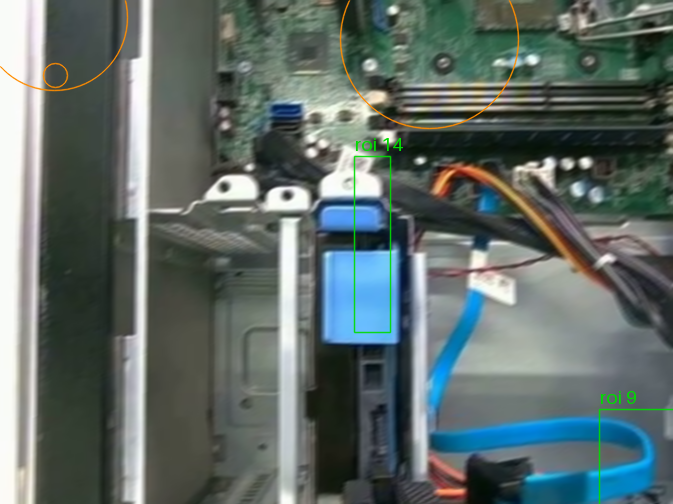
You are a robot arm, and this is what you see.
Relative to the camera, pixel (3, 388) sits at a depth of 33.4 centimetres.
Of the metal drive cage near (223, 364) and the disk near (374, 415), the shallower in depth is the disk.
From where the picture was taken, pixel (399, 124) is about 30.2 centimetres away.
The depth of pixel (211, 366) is 31.7 centimetres.
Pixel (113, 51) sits 16.3 centimetres from the camera.
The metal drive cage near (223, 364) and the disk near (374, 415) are 17.0 centimetres apart.
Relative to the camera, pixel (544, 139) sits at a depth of 29.0 centimetres.
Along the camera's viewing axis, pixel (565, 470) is 31.0 centimetres out.
